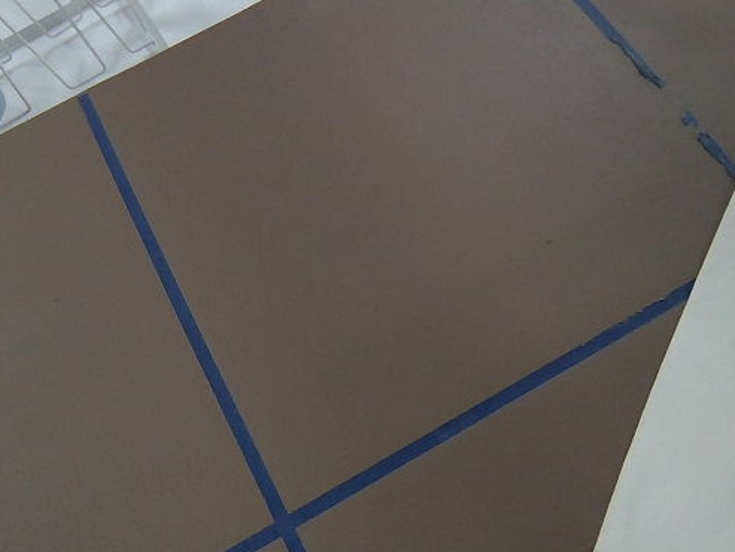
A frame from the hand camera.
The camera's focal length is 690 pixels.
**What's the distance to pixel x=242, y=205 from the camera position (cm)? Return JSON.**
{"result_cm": 54.1}

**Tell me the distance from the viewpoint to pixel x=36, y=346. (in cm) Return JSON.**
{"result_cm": 51.6}

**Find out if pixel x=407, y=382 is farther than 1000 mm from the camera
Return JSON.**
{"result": false}

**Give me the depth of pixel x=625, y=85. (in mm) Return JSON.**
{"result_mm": 543}

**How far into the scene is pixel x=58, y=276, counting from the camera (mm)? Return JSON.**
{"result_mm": 536}

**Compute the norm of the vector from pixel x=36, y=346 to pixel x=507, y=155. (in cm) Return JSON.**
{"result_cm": 38.2}

